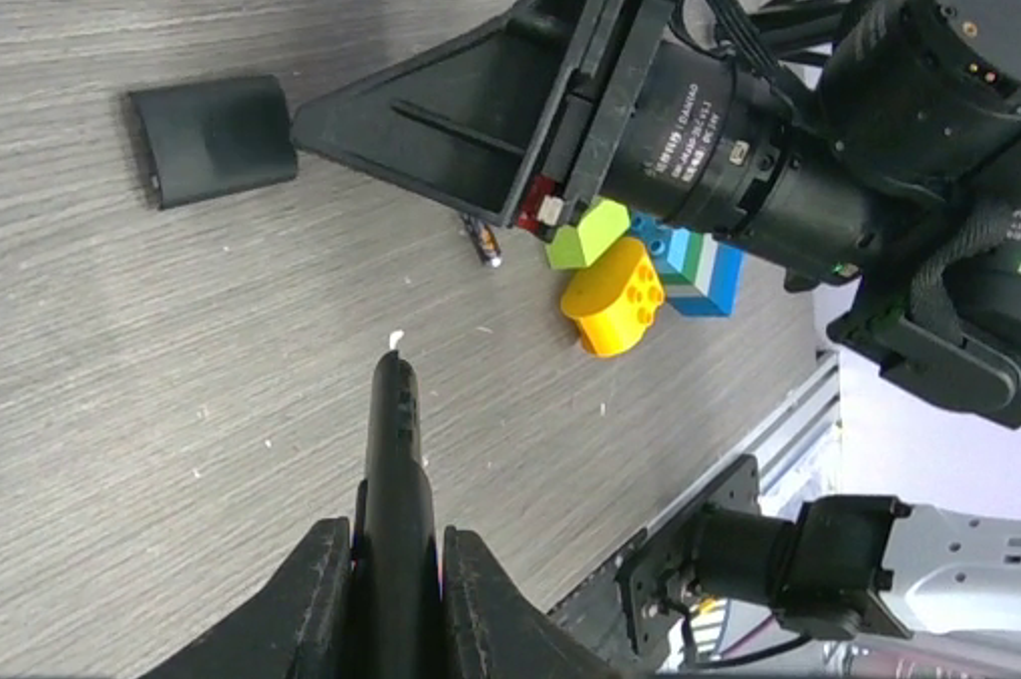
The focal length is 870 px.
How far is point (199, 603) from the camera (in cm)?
33.6
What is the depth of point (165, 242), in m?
0.31
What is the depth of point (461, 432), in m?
0.44
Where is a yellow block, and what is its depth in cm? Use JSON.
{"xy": [616, 294], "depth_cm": 46.5}
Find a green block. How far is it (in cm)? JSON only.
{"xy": [579, 250], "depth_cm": 46.0}
